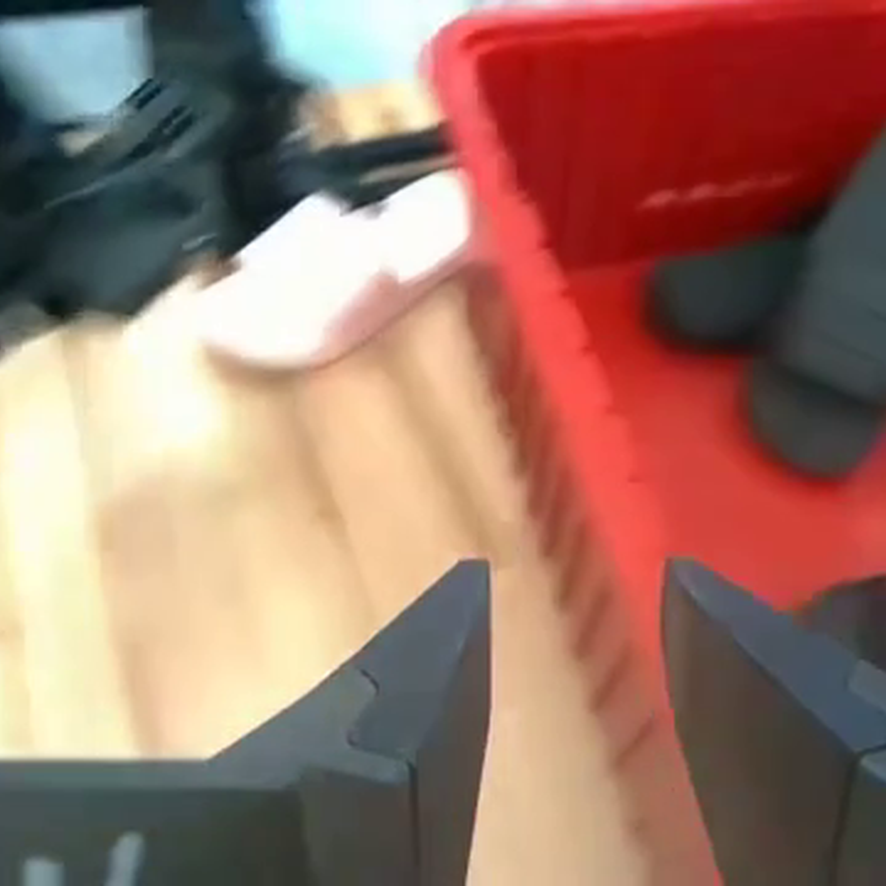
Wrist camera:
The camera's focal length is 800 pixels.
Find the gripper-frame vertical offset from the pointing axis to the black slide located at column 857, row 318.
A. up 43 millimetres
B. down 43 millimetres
B.
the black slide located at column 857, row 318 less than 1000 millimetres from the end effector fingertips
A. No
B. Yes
B.
